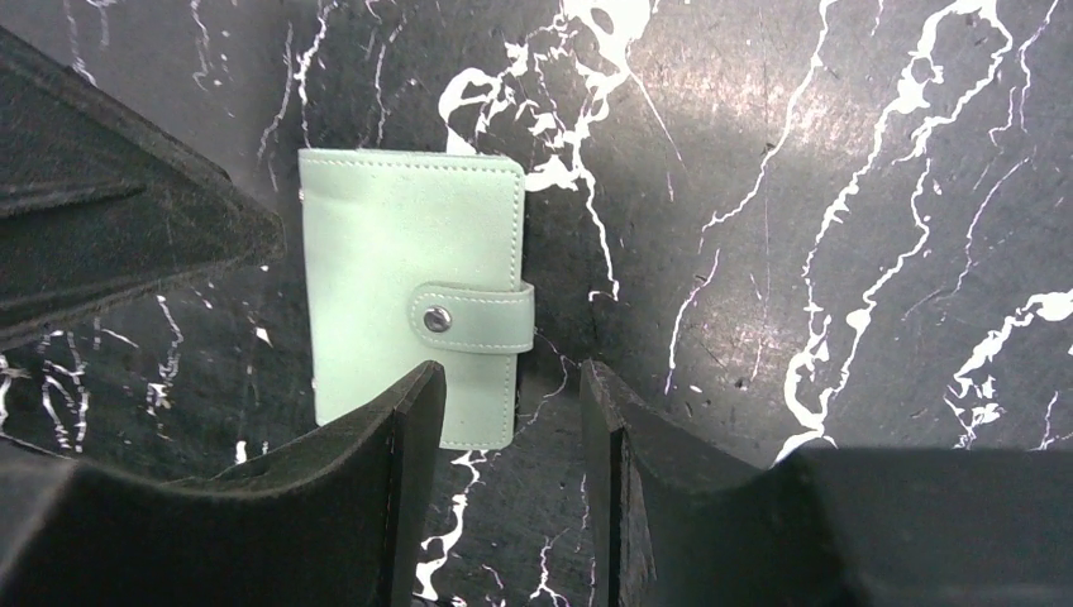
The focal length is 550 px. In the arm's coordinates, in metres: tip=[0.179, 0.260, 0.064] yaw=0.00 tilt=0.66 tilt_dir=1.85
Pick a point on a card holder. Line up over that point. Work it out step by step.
Card holder: pixel (411, 214)
Going straight down, the gripper lands at: (537, 332)
Error right in the picture ≈ -0.041 m
Error up in the picture ≈ 0.040 m
Picture right, in the arm's axes = (cos(yaw), sin(yaw)) = (cos(0.00), sin(0.00)) = (1.000, 0.000)
Picture up, in the arm's axes = (-sin(yaw), cos(yaw)) = (0.000, 1.000)
Move = error right * picture right + error up * picture up = -0.041 * (1.000, 0.000) + 0.040 * (0.000, 1.000) = (-0.041, 0.040) m
New position = tip + move = (0.179, 0.260) + (-0.041, 0.040) = (0.138, 0.300) m
Length of the move = sqrt((-0.041)^2 + 0.040^2) = 0.057 m
Lined up to begin with (within 0.02 m)? 0.057 >= 0.02, so no
